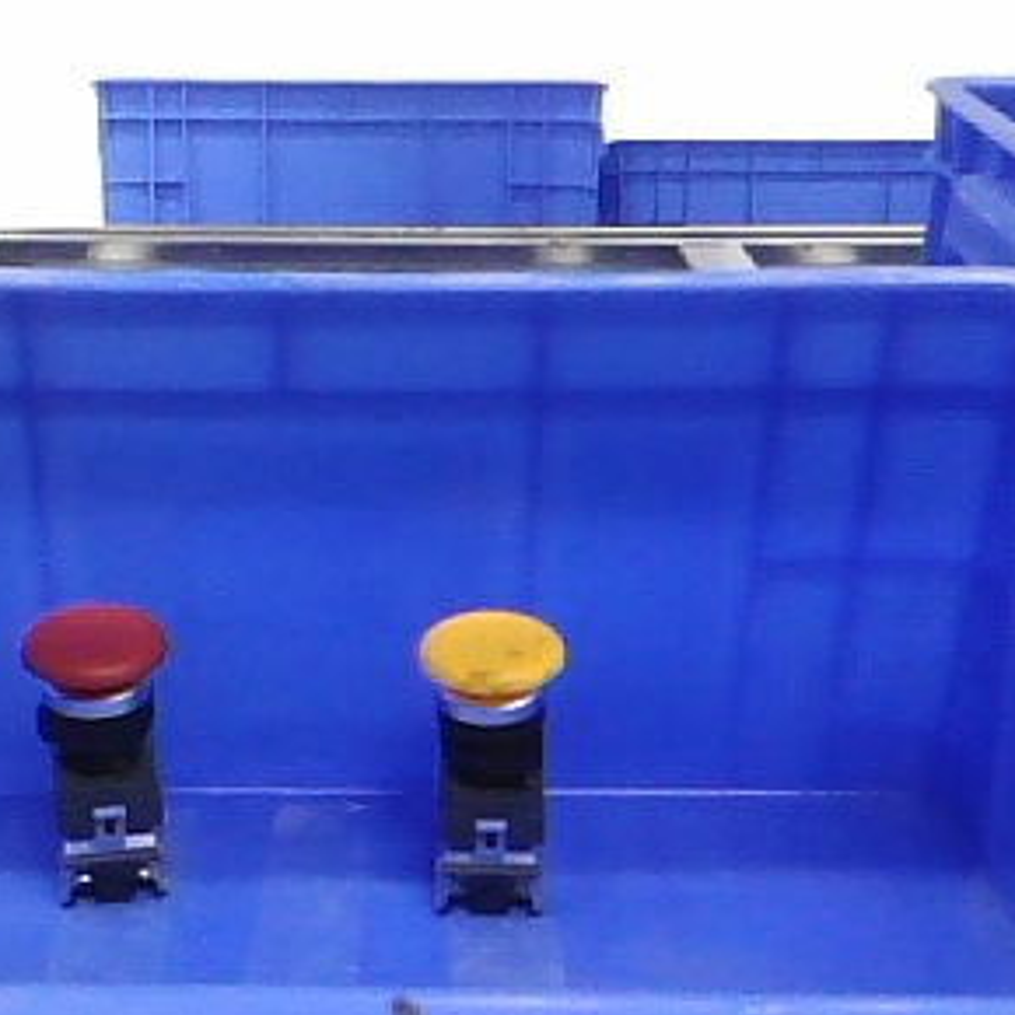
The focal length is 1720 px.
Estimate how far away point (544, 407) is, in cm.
47.3
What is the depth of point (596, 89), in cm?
145.5
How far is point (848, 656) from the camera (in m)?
0.508
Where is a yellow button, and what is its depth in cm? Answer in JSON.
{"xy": [495, 656], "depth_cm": 45.0}
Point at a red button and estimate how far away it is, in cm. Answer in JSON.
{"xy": [89, 649], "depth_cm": 45.4}
